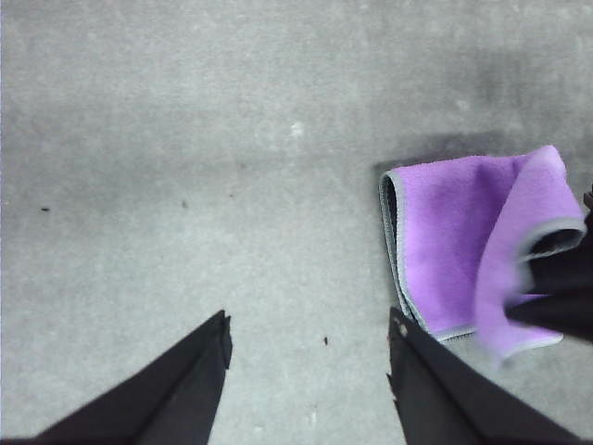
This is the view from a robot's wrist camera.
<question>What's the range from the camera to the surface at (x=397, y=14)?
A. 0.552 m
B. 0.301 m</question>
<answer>B. 0.301 m</answer>
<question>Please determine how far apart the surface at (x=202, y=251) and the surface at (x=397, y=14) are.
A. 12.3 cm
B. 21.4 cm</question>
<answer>B. 21.4 cm</answer>
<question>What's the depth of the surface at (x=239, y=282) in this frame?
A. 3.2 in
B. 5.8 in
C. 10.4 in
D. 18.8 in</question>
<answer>C. 10.4 in</answer>
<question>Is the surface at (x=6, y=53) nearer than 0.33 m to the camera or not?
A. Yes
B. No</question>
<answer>A. Yes</answer>
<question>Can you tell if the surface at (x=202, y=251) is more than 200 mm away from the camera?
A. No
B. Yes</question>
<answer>B. Yes</answer>
